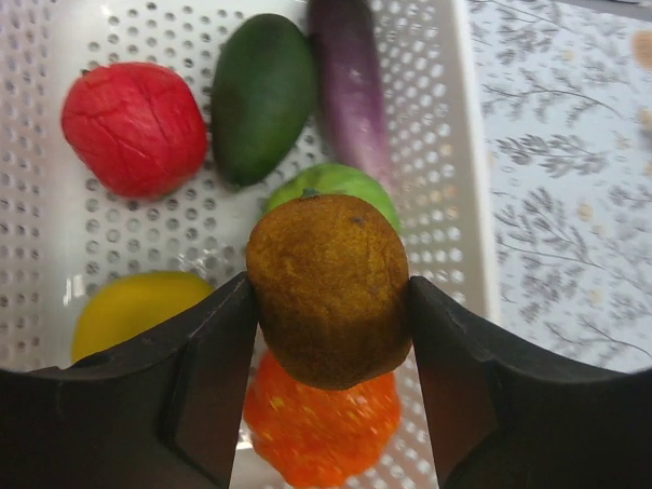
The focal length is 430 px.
Query: Which side of the white basket at [70, 238] would you tap to send it toward the middle of the picture, left or right? Return JSON.
Result: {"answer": "left"}
Query: Starting at the middle of the photo, does the path to the white basket at [70, 238] head towards or away from the right border? Return JSON.
Result: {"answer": "away from"}
